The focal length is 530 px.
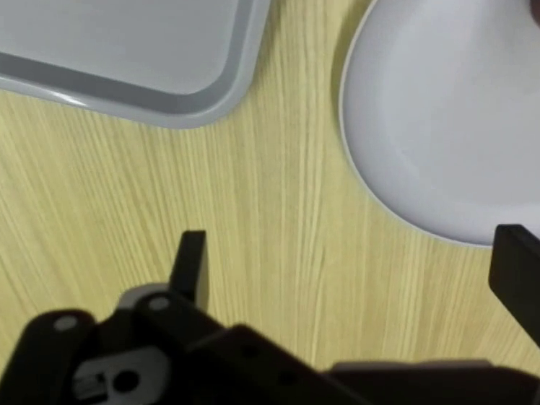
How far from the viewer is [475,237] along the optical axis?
16.78 inches

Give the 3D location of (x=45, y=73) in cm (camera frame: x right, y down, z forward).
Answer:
(-15.6, -9.0, 36.0)

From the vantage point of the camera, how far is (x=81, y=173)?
1.395ft

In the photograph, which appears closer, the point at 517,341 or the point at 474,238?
the point at 474,238

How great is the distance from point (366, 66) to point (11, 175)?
299 mm

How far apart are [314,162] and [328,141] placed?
0.071 feet

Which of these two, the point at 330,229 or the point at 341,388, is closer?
the point at 341,388

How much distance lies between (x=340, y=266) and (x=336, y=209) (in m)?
0.066

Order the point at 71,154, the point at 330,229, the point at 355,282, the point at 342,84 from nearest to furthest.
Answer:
the point at 342,84 < the point at 71,154 < the point at 330,229 < the point at 355,282

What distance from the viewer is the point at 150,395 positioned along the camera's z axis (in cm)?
11.0

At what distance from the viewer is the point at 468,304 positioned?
49.6cm

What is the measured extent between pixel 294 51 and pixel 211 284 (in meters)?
0.244

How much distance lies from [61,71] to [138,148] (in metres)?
0.080

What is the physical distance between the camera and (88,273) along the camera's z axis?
0.502 metres

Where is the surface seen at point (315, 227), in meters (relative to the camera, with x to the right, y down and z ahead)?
(0.038, 0.021, 0.447)

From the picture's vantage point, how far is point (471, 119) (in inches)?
14.64

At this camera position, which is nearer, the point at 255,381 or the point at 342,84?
the point at 255,381

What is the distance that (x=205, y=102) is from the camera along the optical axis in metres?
0.366

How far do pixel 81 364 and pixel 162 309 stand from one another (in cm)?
1.9

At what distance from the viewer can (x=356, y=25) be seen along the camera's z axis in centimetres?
33.7

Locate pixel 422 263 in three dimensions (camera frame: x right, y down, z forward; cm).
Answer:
(13.3, 5.3, 46.7)

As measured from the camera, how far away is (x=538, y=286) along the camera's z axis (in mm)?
136

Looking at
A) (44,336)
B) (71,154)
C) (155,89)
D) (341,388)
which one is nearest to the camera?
(341,388)
